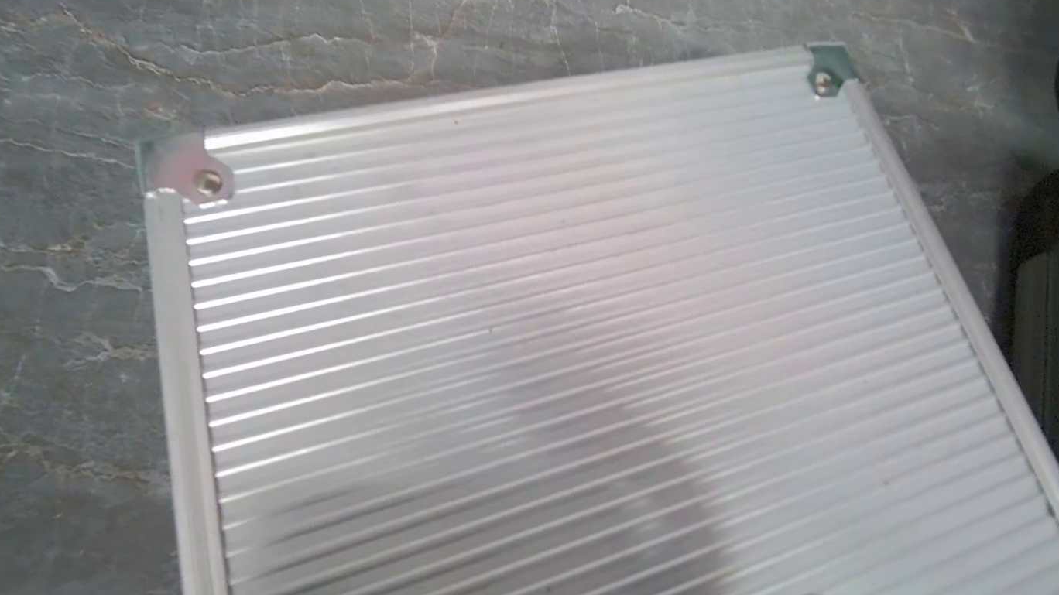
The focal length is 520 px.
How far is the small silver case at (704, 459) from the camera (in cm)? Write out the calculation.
True size ≈ 21.0 cm
Edges: (175, 510), (1037, 427)
Size in the image = √((1037 − 175)² + (510 − 427)²) = 866 px
Distance = focal length × true size ÷ size in the image = 520 × 21.0 ÷ 866 = 12.6 cm
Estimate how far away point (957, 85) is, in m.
0.266
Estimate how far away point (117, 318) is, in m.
0.170
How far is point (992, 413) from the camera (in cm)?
14.0
